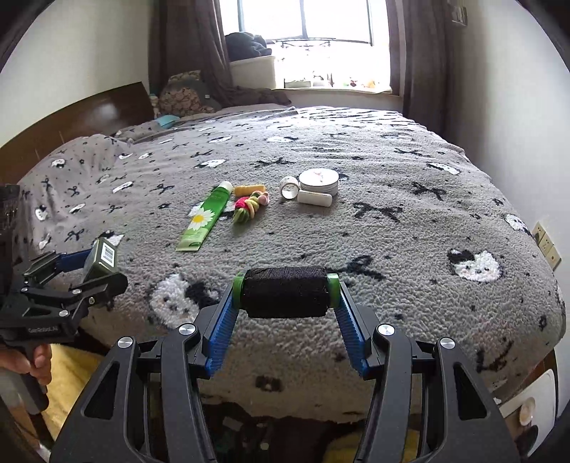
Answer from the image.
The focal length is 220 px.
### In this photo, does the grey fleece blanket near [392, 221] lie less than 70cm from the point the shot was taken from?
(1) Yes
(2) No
(1)

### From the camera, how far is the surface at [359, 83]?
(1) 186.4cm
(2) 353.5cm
(1)

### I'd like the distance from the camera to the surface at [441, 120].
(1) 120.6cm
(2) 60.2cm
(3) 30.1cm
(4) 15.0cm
(1)

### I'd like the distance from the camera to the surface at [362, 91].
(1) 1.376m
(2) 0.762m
(1)

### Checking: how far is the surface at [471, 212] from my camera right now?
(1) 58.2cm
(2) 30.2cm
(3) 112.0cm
(2)

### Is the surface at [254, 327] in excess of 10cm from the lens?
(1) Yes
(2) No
(1)

